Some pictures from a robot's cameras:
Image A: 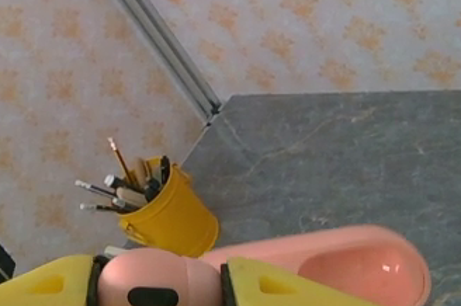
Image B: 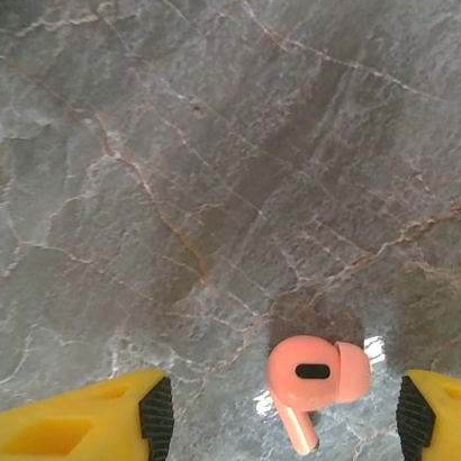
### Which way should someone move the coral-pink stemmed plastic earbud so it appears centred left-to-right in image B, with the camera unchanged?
Left

